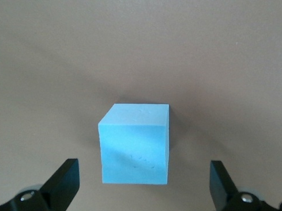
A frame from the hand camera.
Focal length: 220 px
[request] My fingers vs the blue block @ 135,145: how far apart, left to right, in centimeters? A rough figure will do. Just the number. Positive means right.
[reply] -1
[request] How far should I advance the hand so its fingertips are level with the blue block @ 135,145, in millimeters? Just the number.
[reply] 33
